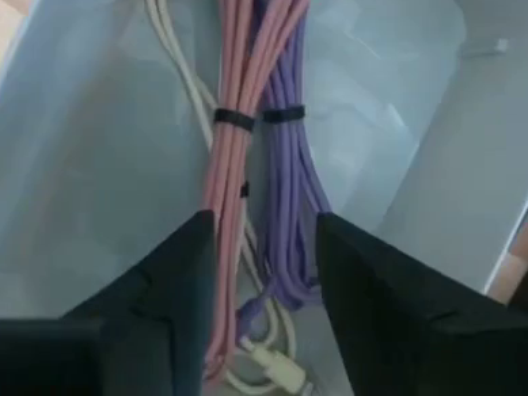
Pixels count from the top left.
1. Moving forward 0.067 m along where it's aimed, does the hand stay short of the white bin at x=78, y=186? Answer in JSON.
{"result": false}
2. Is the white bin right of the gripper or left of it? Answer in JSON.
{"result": "left"}
